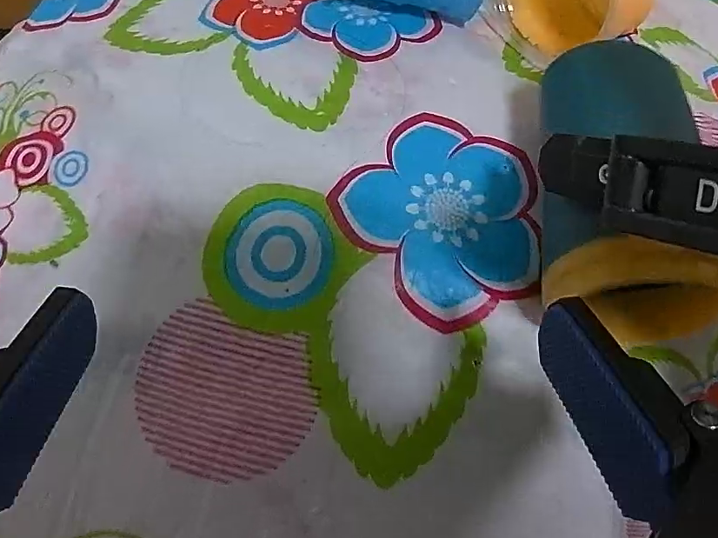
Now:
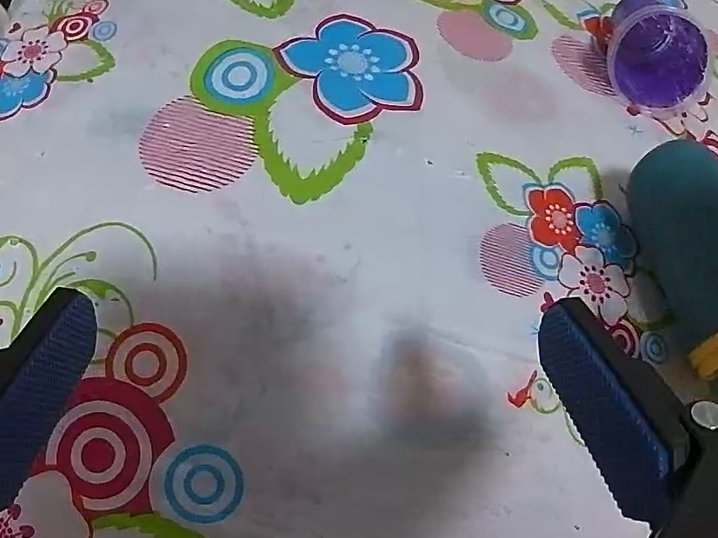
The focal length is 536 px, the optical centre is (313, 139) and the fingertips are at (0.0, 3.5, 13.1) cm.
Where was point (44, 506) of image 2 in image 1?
out of view
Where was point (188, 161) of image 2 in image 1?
[210, 424]
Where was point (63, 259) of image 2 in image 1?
out of view
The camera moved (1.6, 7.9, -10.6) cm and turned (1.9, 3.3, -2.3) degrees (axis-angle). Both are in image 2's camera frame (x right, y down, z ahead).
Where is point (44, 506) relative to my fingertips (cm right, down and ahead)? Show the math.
In image 1: out of view, so can't triangulate
Depth ≈ 13.2 cm
Right of the camera ≈ -9.1 cm
Down from the camera ≈ 12.4 cm
Offset = (right, down, depth) − fingertips = (-9.1, 12.4, 13.2) − (0.0, 3.5, 13.1) = (-9.1, 8.9, 0.1) cm
If I closed now, would that point be between the fingertips? no
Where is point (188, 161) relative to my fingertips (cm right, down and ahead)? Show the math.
In image 1: (210, 424)
Lens distortion: too large to triangulate
Depth ≈ 24.2 cm
Right of the camera ≈ -5.8 cm
Down from the camera ≈ 1.0 cm
Offset = (right, down, depth) − fingertips = (-5.8, 1.0, 24.2) − (0.0, 3.5, 13.1) = (-5.8, -2.5, 11.1) cm
If I closed now, would that point be between the fingertips? no
